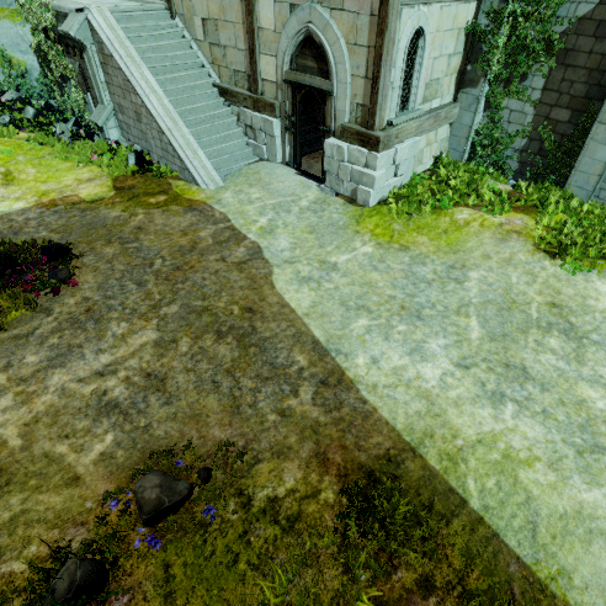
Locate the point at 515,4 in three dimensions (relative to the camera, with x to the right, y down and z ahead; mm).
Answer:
(5350, -7506, 9494)

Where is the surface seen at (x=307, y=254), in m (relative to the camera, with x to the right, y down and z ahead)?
(0.12, -1.11, 8.94)

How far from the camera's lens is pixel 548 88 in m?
10.0

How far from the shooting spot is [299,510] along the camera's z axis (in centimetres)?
490

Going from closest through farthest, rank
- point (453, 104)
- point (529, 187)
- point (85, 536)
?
point (85, 536)
point (529, 187)
point (453, 104)

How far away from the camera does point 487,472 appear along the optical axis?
516 cm

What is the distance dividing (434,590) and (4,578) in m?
4.61

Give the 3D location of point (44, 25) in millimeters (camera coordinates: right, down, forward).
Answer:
(-8601, -9317, 13552)

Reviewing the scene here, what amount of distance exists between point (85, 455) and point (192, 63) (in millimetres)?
11892

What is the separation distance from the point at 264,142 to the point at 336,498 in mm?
10348

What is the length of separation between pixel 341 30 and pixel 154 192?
6.35 m

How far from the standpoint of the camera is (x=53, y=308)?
7.64 meters

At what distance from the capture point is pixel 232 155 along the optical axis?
1214 centimetres

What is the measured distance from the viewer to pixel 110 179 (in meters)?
11.8

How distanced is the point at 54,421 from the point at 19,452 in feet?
1.73

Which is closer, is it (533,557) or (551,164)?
(533,557)

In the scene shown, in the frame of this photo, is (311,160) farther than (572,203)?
Yes

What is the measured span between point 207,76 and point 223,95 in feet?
2.99

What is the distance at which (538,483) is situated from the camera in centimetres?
504

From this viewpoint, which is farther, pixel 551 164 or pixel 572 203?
pixel 551 164

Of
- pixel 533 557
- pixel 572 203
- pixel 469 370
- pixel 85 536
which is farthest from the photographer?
pixel 572 203

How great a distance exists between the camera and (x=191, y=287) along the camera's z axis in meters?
8.08

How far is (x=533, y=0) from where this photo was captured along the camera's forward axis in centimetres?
938
